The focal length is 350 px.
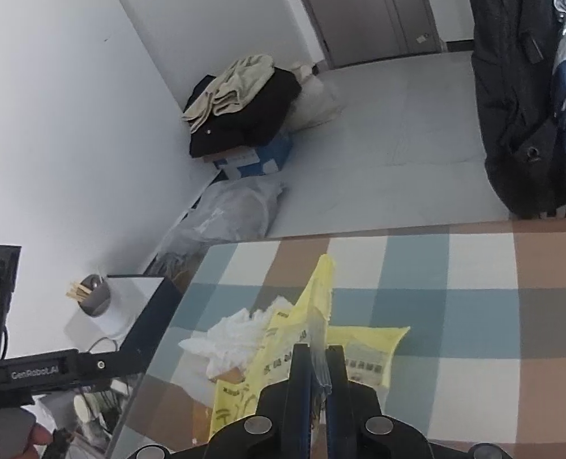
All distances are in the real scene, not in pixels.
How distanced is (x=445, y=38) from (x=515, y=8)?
2150 mm

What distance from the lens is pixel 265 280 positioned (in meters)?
0.375

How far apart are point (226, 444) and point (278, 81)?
56.91 inches

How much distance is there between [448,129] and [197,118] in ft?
3.287

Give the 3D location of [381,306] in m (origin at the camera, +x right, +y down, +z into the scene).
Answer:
(0.085, 0.066, 0.288)

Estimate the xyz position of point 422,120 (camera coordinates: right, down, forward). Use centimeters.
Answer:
(58.6, -48.5, 137.1)

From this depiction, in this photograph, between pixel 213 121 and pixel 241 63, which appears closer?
pixel 213 121

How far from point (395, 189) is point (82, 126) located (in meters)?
1.071

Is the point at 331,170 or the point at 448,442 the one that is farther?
the point at 331,170

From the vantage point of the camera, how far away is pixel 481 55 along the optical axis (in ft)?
1.124

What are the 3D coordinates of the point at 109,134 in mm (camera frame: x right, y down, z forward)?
(-617, -347, 1100)

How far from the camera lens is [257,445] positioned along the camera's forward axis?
66 mm

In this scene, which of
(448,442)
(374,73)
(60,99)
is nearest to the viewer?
(448,442)

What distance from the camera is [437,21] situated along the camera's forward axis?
1879mm

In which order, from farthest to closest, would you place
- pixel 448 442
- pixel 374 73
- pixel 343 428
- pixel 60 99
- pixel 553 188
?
pixel 374 73
pixel 60 99
pixel 553 188
pixel 448 442
pixel 343 428

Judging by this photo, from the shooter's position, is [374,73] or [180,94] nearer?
[180,94]

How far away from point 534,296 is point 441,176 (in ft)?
3.007

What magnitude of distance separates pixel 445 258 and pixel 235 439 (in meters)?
0.277

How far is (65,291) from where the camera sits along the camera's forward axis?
0.947 metres

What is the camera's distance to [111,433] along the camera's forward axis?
69.9cm

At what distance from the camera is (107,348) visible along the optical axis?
2.987 feet

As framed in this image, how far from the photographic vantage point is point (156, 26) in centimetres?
124.3

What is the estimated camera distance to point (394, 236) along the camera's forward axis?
0.341 m
